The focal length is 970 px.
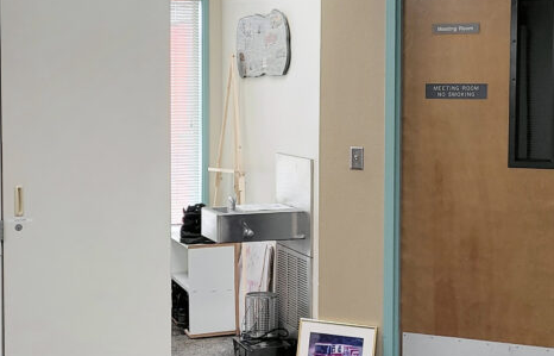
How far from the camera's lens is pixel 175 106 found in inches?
252

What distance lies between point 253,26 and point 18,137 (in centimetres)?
274

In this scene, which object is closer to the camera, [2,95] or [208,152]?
[2,95]

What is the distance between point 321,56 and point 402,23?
0.42 m

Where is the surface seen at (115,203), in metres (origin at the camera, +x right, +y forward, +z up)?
(-0.56, 3.37, -0.09)

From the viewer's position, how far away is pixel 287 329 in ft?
17.5

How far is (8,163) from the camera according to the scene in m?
3.21

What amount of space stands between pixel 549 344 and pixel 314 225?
127 centimetres

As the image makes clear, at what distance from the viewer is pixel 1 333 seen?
3230mm

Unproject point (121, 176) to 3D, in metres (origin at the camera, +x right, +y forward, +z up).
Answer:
(-0.54, 3.38, 0.00)

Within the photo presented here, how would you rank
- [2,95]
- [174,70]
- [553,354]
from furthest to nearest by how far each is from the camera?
[174,70]
[553,354]
[2,95]

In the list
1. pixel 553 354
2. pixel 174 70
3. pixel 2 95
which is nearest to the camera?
pixel 2 95

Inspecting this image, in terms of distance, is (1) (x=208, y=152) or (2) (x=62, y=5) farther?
(1) (x=208, y=152)

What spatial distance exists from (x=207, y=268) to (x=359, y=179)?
4.27 feet

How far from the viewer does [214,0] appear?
6.32 metres

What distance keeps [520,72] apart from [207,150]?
241cm

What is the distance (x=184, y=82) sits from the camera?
639cm

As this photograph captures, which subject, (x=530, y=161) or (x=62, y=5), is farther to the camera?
(x=530, y=161)

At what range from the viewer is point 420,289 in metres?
4.85

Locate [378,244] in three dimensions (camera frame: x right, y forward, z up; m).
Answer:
(0.50, 4.86, -0.33)

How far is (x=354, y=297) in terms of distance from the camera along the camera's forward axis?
4.91m

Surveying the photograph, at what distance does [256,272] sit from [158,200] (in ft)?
7.64

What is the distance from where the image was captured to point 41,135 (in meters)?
3.25
